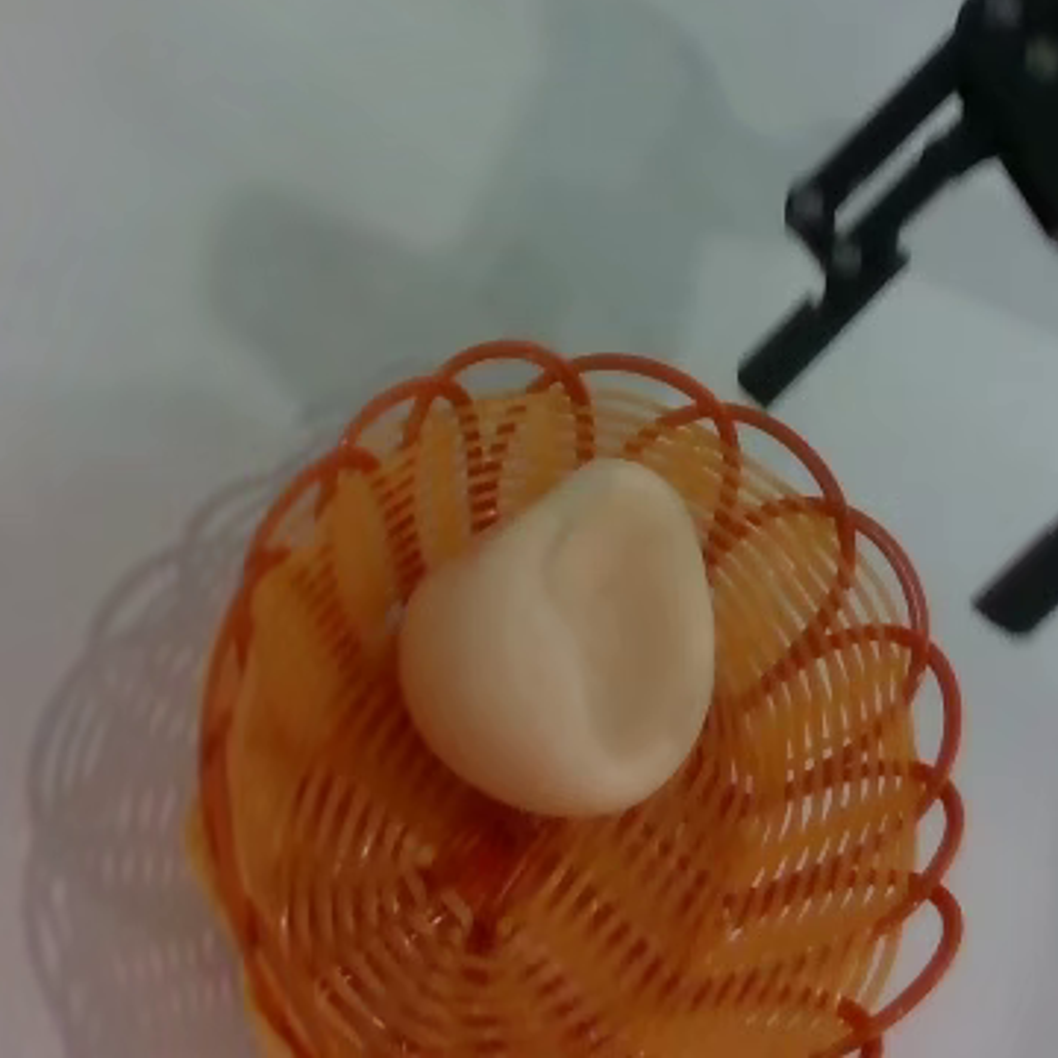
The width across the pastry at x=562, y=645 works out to 6.2cm.
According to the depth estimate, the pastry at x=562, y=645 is 31.6cm from the camera.
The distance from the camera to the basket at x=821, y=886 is 32.8cm.
